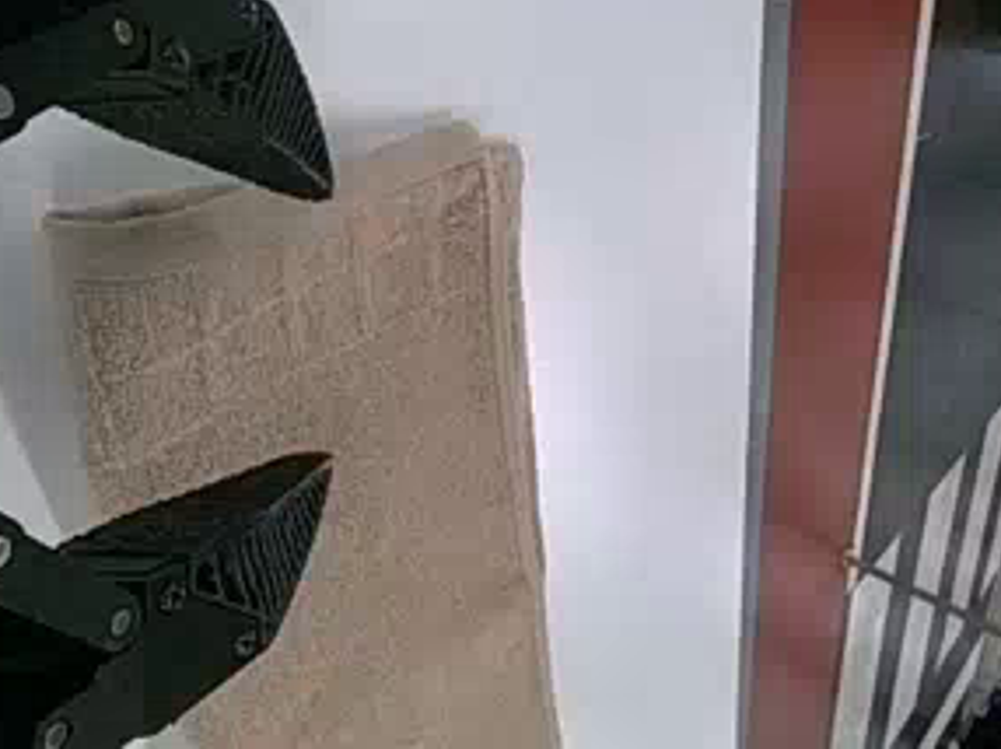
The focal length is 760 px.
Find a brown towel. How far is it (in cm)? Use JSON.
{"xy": [292, 327], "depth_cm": 26.4}
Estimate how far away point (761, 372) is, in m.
2.379
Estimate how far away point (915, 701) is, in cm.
537.1
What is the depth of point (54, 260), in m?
0.210
